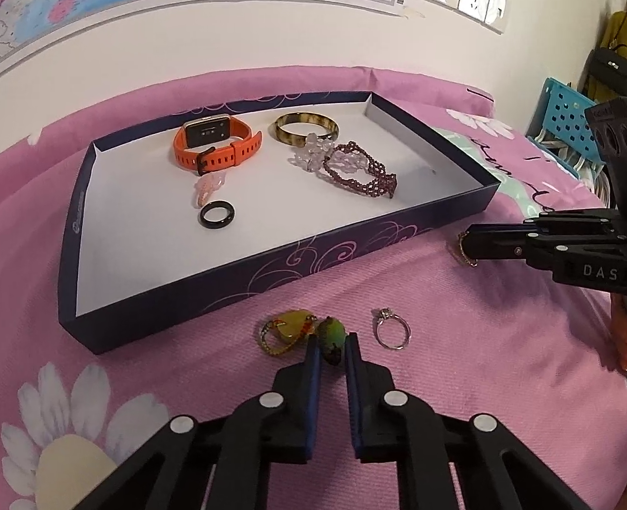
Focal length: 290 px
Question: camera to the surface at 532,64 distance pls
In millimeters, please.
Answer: 465 mm.

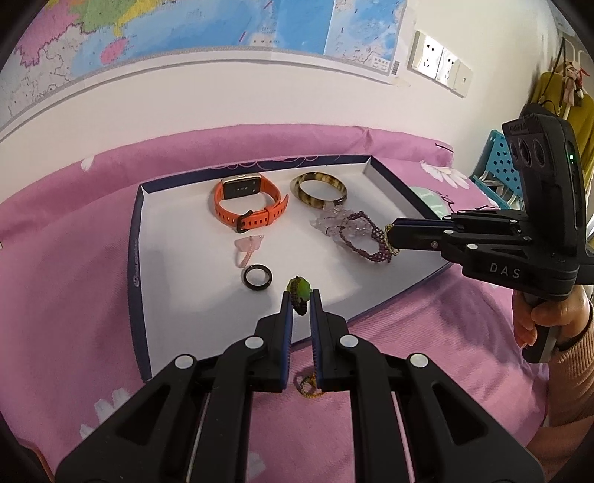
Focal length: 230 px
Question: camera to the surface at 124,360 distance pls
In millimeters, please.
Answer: 106 mm.

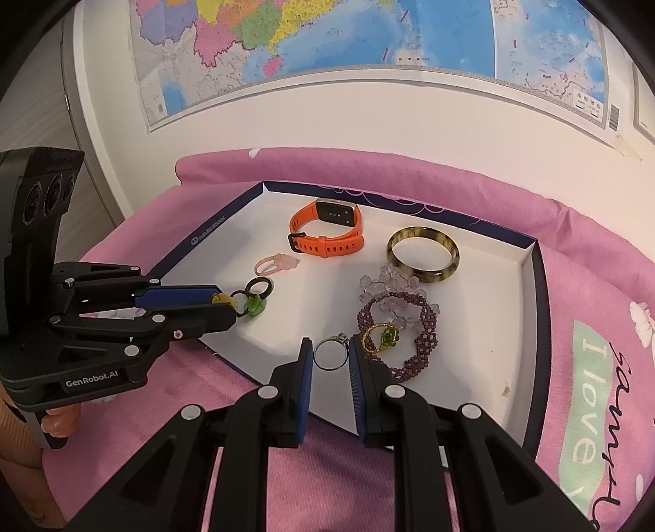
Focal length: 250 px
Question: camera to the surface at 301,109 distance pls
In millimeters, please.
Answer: 279 mm.

